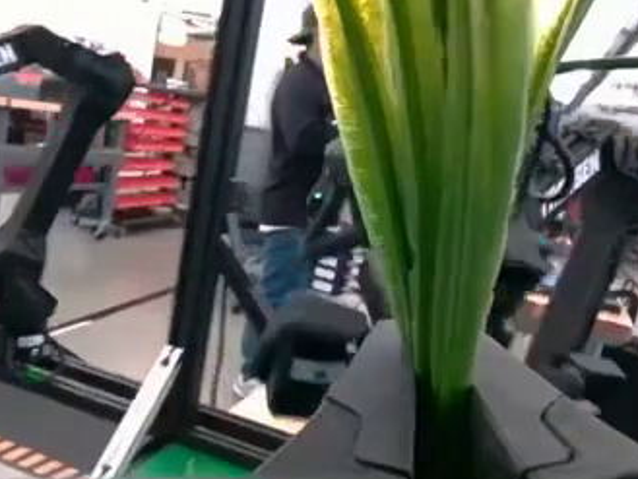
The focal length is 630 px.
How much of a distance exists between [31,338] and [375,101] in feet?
2.702

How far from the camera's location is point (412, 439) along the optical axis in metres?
0.064

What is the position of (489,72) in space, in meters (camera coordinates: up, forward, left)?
(0.021, 0.080, -0.022)

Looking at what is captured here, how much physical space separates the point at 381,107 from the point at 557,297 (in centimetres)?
52.9

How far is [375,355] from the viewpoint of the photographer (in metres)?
0.087

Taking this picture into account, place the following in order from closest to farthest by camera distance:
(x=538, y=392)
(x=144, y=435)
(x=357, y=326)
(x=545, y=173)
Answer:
(x=538, y=392)
(x=357, y=326)
(x=545, y=173)
(x=144, y=435)

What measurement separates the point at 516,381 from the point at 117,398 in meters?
0.775

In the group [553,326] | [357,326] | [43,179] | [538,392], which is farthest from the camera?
[43,179]

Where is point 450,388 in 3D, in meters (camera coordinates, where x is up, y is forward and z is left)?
(-0.020, 0.082, -0.018)

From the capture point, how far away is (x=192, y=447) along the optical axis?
71.1 centimetres

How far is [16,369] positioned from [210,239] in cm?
32.9

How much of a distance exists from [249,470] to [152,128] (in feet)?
14.444

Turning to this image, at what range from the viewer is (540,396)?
0.073m

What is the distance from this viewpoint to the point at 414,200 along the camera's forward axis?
0.278ft

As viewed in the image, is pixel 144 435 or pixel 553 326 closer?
pixel 553 326

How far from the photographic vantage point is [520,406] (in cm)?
7.0

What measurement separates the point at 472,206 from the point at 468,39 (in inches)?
0.85

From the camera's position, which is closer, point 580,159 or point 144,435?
point 580,159

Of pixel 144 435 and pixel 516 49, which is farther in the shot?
pixel 144 435

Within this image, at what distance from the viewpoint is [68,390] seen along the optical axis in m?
0.777

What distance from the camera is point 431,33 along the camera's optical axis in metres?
0.081

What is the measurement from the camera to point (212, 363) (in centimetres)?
72.1

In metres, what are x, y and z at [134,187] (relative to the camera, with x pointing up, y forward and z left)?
(0.392, 4.775, 1.377)
